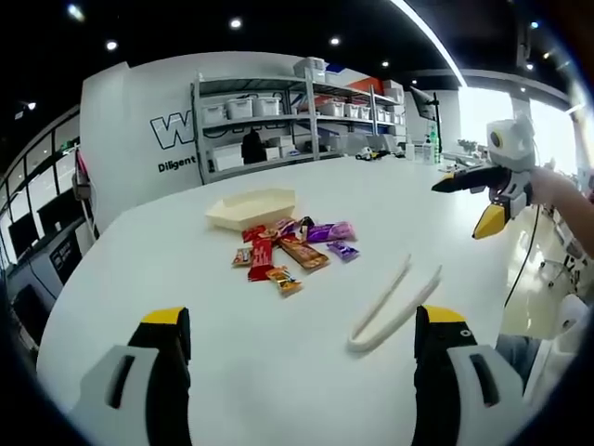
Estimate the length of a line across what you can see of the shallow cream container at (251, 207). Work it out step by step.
Real size ~ 19.3 cm
Opposite edges: (207, 218), (295, 201)
Size in pixels = sqrt((295 - 207)**2 + (218 - 201)**2) = 90 px
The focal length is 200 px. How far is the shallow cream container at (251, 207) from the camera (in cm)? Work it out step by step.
Distance = focal length * real size / size in pixels = 200 * 19.3 / 90 = 42.9 cm
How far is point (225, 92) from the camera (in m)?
2.027
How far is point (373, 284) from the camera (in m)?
0.196
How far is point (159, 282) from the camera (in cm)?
22.2
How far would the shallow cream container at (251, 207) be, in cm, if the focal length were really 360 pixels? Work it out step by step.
Distance = focal length * real size / size in pixels = 360 * 19.3 / 90 = 77.2 cm
